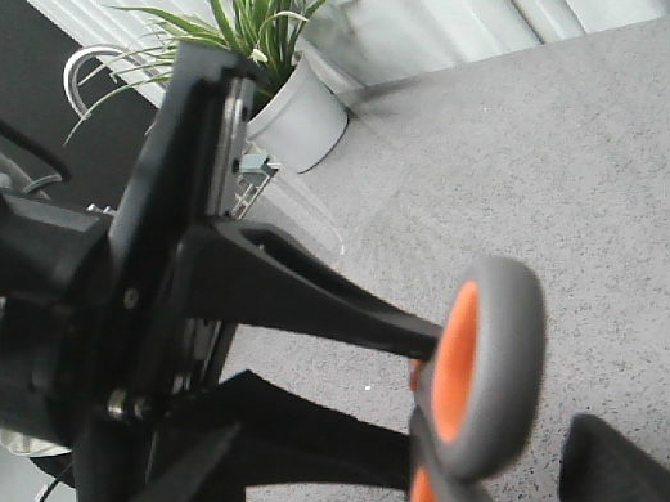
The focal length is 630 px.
the scissors near (479, 386) horizontal side vs hand - right
Aim at the scissors near (479, 386) image vertical direction - up
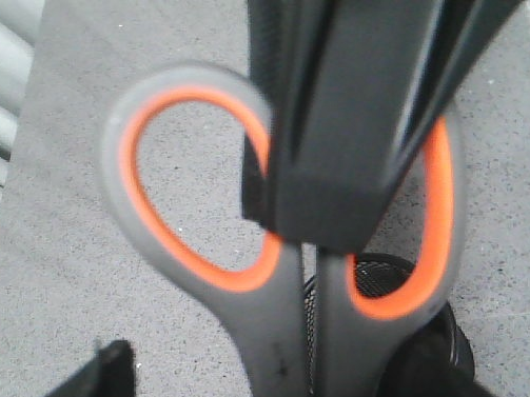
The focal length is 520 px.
Aim at the scissors near (255, 300) image vertical direction - up
